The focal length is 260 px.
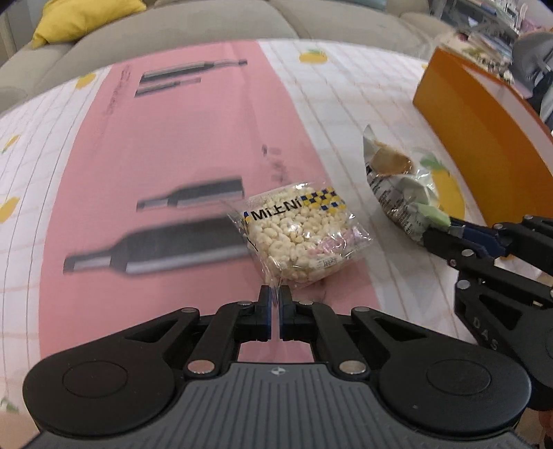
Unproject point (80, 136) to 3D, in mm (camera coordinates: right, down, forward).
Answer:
(-262, -126, 249)

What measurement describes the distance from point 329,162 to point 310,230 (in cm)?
11.0

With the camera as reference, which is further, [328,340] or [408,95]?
[408,95]

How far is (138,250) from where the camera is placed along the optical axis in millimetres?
189

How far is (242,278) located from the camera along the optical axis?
188 millimetres

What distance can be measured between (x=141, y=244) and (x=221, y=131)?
0.147 meters

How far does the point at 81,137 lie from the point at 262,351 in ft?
1.088

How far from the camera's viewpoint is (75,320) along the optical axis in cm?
15.3

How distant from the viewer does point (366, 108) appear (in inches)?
12.32

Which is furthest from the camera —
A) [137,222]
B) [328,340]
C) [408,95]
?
[408,95]

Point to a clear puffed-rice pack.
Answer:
[300,235]

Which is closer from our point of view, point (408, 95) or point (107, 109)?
point (107, 109)

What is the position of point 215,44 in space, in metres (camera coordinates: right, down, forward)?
(-0.119, -0.359, 0.389)

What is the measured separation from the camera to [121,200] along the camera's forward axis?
0.210 metres

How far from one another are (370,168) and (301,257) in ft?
0.289

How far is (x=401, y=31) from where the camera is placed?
1.882 feet

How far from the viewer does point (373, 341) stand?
73mm

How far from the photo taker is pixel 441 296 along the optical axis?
19.5 centimetres
